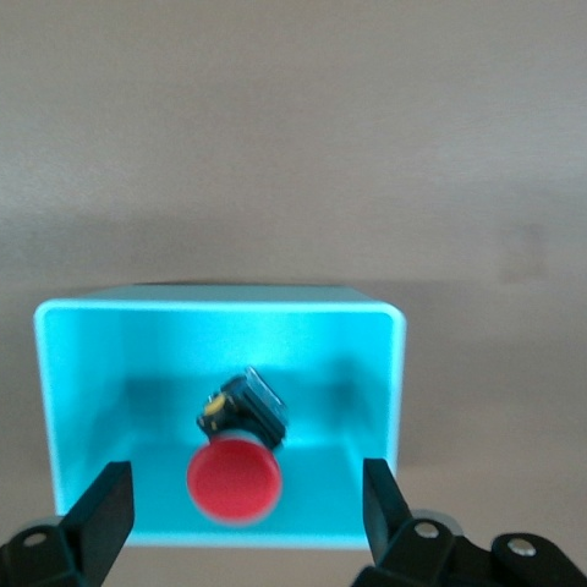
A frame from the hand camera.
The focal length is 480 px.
How broad is the red button near (235, 483), in millimetres?
Something like 37mm.
Identify whichever of the red button near (235, 483) and the cyan box near (135, 357) lies farther from the camera.
I think the cyan box.
Calculate the distance from the cyan box near (135, 357) to the red button near (235, 483). Report lengths in millimetres.
~103mm
